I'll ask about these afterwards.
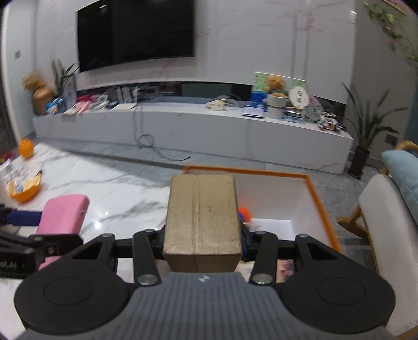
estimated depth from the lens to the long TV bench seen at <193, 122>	132 cm
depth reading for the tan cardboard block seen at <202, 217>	10 cm
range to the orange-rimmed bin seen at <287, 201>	34 cm
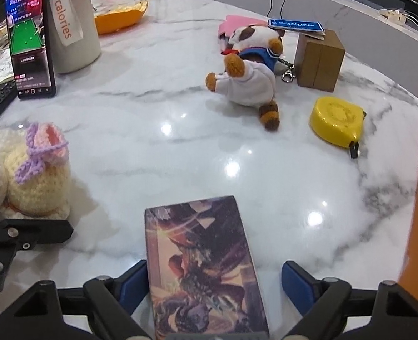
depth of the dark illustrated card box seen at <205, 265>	12 cm
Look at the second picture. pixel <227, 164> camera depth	21 cm
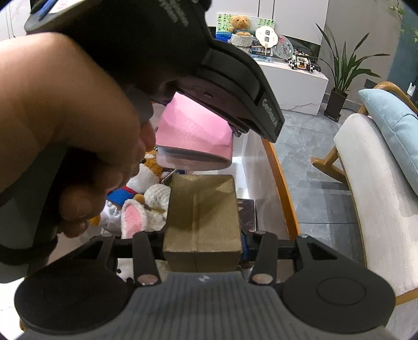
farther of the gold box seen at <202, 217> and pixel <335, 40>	pixel <335, 40>
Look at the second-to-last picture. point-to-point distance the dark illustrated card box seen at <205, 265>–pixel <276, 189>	9 cm
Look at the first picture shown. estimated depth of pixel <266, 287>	5 cm
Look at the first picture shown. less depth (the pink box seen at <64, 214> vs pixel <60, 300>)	pixel <60, 300>
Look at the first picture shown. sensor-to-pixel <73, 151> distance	150 cm
